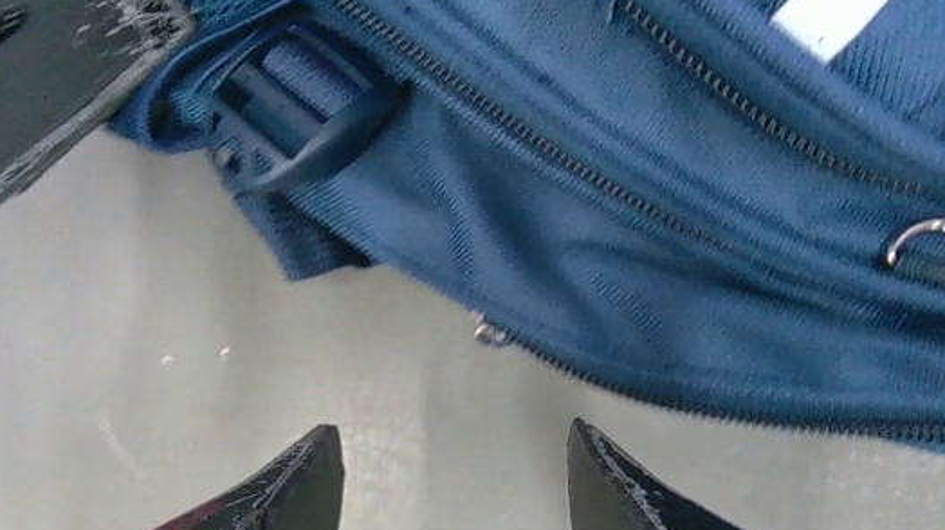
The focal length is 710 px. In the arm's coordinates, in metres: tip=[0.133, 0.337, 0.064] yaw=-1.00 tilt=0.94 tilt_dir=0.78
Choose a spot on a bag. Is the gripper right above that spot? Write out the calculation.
Bag: pixel (745, 188)
Where the gripper would land: (510, 426)
Offset right in the picture ≈ 0.055 m
Offset up in the picture ≈ 0.044 m
Picture right, in the arm's axes = (cos(yaw), sin(yaw)) = (cos(-1.00), sin(-1.00)) = (0.540, -0.841)
Picture up, in the arm's axes = (-sin(yaw), cos(yaw)) = (0.841, 0.540)
Move = offset right · picture right + offset up · picture up = 0.055 · (0.540, -0.841) + 0.044 · (0.841, 0.540) = (0.067, -0.022) m
New position = tip + move = (0.133, 0.337) + (0.067, -0.022) = (0.200, 0.315) m
Distance to move = √(0.067² + (-0.022)²) = 0.071 m
Lined up (within 0.02 m)? 0.071 ≥ 0.02, so no
